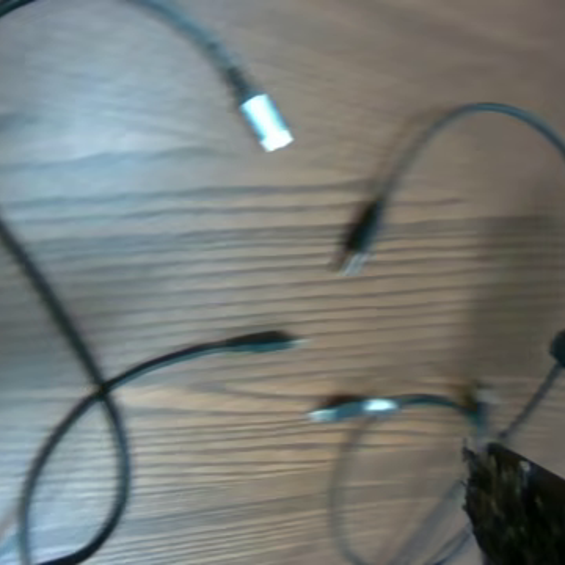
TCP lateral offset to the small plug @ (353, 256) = 72 millimetres to the right.
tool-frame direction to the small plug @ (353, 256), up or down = Down.
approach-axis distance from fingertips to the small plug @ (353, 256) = 198 millimetres.
